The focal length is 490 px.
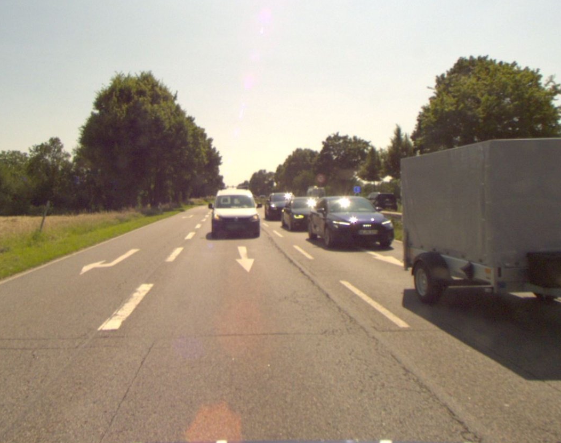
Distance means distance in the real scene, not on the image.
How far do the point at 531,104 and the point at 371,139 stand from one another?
153 ft

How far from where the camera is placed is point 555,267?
18.5ft

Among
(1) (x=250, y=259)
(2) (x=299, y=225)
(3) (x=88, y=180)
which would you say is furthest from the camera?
(3) (x=88, y=180)

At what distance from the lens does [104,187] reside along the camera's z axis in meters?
62.9

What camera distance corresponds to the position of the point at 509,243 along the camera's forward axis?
553cm

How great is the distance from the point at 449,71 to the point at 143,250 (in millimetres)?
37315

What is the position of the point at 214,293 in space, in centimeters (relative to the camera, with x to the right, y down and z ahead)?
(-117, 122, 826)

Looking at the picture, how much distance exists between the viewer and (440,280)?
658cm

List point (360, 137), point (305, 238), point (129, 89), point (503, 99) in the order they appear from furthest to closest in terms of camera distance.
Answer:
1. point (360, 137)
2. point (129, 89)
3. point (503, 99)
4. point (305, 238)

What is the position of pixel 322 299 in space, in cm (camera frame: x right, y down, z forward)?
(61, 123, 788)

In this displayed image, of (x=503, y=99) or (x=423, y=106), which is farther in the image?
(x=423, y=106)

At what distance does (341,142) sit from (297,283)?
7277 cm

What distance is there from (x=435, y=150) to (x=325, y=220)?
1310 inches

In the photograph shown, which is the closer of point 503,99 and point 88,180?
point 503,99

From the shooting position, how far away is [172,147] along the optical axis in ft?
149

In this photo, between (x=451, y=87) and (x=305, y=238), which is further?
(x=451, y=87)

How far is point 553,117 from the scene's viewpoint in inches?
1358

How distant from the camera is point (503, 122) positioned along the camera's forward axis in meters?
35.8

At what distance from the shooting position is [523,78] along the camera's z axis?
33.8 metres

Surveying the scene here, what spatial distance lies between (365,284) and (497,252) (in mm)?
3781

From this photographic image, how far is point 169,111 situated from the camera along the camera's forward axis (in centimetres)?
4224

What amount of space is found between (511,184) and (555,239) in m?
0.74

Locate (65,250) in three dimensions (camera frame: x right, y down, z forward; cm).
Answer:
(-650, 90, 1397)
